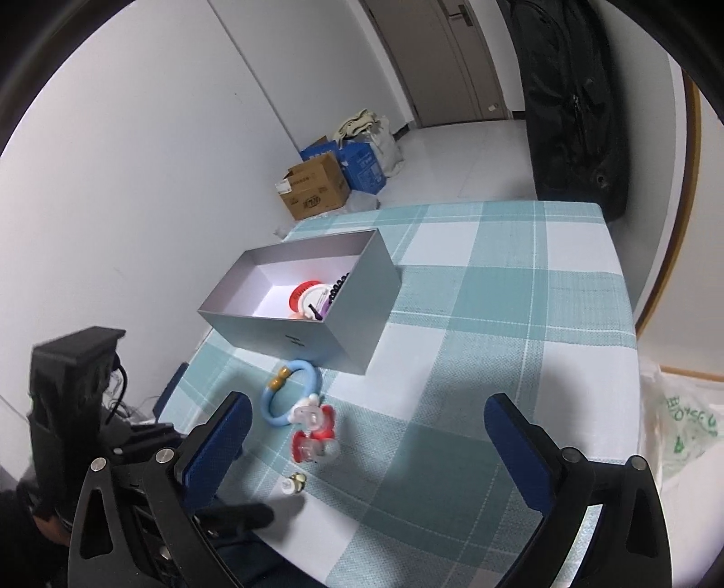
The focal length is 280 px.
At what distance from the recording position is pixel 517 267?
0.696ft

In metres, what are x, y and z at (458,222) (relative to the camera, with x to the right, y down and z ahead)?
(0.097, -0.100, 0.286)

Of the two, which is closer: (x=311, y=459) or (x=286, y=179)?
(x=311, y=459)

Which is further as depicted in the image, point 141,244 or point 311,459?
point 141,244

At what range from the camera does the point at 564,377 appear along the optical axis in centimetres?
13.9

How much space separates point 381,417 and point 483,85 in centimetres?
247.7

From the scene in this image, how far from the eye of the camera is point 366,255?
20.0cm

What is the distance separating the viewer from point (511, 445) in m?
0.077

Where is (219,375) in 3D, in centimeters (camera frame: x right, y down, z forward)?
(-16.4, 6.8, 26.9)

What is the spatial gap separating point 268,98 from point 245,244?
2.510 feet

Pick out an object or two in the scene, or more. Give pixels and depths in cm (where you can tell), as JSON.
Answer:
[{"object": "plastic bag", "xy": [679, 420]}, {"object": "grey open box", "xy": [316, 326], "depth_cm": 16.9}, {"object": "blue bangle", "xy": [292, 393]}]

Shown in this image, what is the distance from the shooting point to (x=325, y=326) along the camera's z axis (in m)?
0.166

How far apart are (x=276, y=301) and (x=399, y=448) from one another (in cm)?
22.5

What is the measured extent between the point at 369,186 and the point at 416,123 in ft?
4.461

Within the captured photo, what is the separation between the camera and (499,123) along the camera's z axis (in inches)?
64.81

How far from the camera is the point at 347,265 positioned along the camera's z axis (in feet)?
0.857

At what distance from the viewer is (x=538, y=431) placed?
0.072 m

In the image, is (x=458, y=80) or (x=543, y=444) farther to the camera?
(x=458, y=80)
